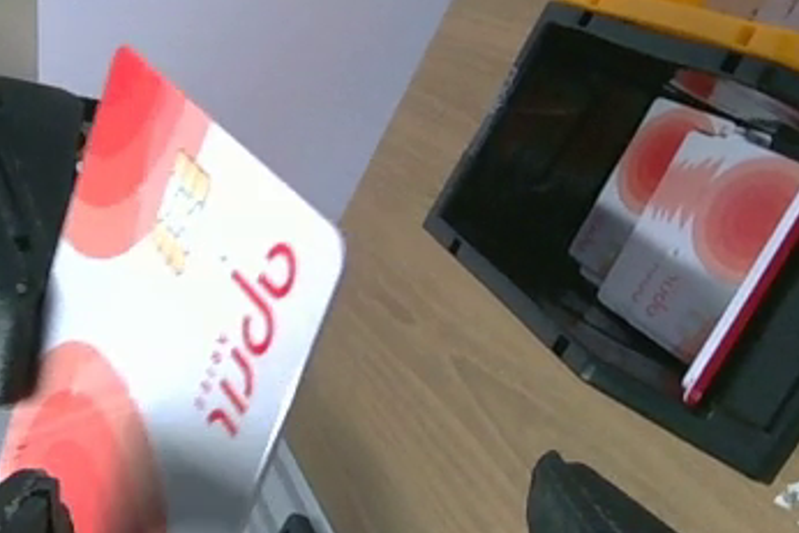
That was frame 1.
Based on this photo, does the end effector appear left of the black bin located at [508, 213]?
yes
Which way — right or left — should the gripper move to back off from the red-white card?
right
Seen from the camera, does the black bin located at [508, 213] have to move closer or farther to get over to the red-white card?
closer
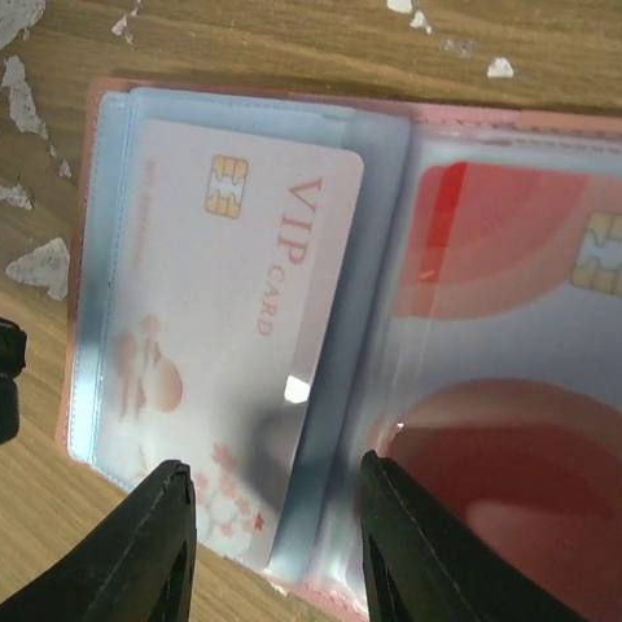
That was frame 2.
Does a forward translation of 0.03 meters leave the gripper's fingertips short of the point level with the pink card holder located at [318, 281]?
no
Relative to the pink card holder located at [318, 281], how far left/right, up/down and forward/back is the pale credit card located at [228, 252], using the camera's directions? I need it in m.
0.017 to the left, 0.006 up, 0.009 forward
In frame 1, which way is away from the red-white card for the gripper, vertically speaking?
down
